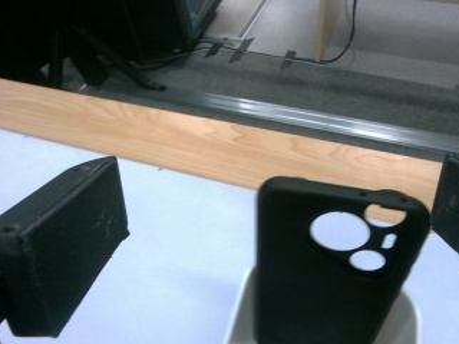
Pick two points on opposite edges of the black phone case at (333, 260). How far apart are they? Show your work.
Real size ≈ 7.9 cm
Endpoints: (257, 259), (413, 263)
Size in pixels = sqrt((413 - 257)^2 + (263 - 259)^2) = 156 px
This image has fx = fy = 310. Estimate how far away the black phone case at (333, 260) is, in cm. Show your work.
Distance = focal length * real size / size in pixels = 310 * 7.9 / 156 = 15.7 cm
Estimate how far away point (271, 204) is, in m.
0.145
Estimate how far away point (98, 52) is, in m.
1.360
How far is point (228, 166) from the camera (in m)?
0.373
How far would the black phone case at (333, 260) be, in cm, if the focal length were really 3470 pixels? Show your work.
Distance = focal length * real size / size in pixels = 3470 * 7.9 / 156 = 175.7 cm
